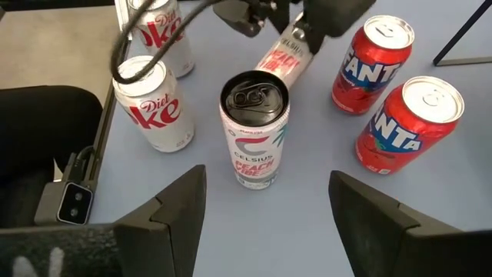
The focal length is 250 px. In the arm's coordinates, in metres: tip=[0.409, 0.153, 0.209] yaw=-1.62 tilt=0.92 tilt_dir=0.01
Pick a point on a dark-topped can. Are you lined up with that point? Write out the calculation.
Dark-topped can: at (255, 106)
Spot straight below the gripper: (270, 251)
Error right in the image: about -0.009 m
Error up in the image: about 0.083 m
Image right, in the arm's axes = (cos(yaw), sin(yaw)) = (cos(-1.62), sin(-1.62)) = (-0.049, -0.999)
Image up, in the arm's axes = (-sin(yaw), cos(yaw)) = (0.999, -0.049)
Move = error right * image right + error up * image up = -0.009 * (-0.049, -0.999) + 0.083 * (0.999, -0.049) = (0.083, 0.005) m
Goal = tip + move = (0.409, 0.153) + (0.083, 0.005) = (0.492, 0.158) m
Length of the move = sqrt(0.083^2 + 0.005^2) = 0.083 m
Lined up (within 0.02 m)? 0.083 >= 0.02, so no
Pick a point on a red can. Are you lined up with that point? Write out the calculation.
Red can: at (416, 118)
Spot straight below the gripper: (270, 251)
Error right in the image: about 0.135 m
Error up in the image: about 0.095 m
Image right, in the arm's axes = (cos(yaw), sin(yaw)) = (cos(-1.62), sin(-1.62)) = (-0.049, -0.999)
Image up, in the arm's axes = (-sin(yaw), cos(yaw)) = (0.999, -0.049)
Move = error right * image right + error up * image up = 0.135 * (-0.049, -0.999) + 0.095 * (0.999, -0.049) = (0.088, -0.140) m
Goal = tip + move = (0.409, 0.153) + (0.088, -0.140) = (0.497, 0.013) m
Length of the move = sqrt(0.088^2 + (-0.140)^2) = 0.165 m
Lined up (within 0.02 m)? 0.165 >= 0.02, so no
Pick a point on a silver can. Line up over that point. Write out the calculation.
Silver can: at (159, 22)
Spot straight below the gripper: (270, 251)
Error right in the image: about -0.133 m
Error up in the image: about 0.253 m
Image right, in the arm's axes = (cos(yaw), sin(yaw)) = (cos(-1.62), sin(-1.62)) = (-0.049, -0.999)
Image up, in the arm's axes = (-sin(yaw), cos(yaw)) = (0.999, -0.049)
Move = error right * image right + error up * image up = -0.133 * (-0.049, -0.999) + 0.253 * (0.999, -0.049) = (0.259, 0.120) m
Goal = tip + move = (0.409, 0.153) + (0.259, 0.120) = (0.668, 0.273) m
Length of the move = sqrt(0.259^2 + 0.120^2) = 0.285 m
Lined up before moving (within 0.02 m)? 0.285 >= 0.02, so no
